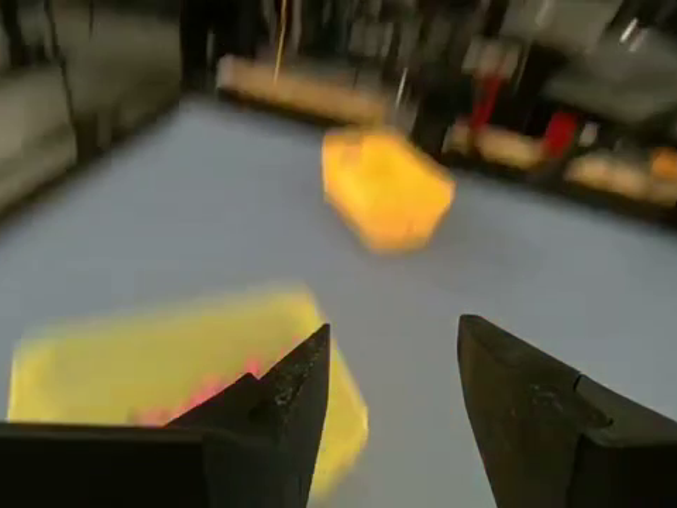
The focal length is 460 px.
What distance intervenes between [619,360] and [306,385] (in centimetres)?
44.7

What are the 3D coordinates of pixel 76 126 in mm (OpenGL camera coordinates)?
(-1257, 613, -2191)

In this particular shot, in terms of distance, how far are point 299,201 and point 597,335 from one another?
1.129 feet

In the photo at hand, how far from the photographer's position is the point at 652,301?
496mm

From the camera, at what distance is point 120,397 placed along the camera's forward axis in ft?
1.045

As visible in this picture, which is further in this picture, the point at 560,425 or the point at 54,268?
the point at 54,268

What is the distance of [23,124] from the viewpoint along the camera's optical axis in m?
2.164

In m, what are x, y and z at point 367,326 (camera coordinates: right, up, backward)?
(0.026, -0.065, -0.407)

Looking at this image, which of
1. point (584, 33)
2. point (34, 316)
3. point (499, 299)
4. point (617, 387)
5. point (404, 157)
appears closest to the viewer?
point (34, 316)

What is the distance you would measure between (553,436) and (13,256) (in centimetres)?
47.1

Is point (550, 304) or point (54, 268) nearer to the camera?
point (54, 268)

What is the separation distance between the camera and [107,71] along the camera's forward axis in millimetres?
2704

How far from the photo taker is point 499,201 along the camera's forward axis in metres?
0.607

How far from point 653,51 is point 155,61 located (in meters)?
2.781

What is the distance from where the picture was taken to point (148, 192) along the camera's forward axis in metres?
0.508

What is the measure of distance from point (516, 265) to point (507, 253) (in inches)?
0.86

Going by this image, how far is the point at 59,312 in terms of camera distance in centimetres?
36.9

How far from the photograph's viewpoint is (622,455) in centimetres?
5.0

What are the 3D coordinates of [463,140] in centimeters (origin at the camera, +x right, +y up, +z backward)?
(18.9, 17.2, -69.3)

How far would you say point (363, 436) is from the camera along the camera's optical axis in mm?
262

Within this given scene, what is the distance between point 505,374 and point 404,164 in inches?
19.61

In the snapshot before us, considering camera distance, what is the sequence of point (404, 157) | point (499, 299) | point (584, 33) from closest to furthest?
1. point (499, 299)
2. point (404, 157)
3. point (584, 33)

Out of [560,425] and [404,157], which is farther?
[404,157]
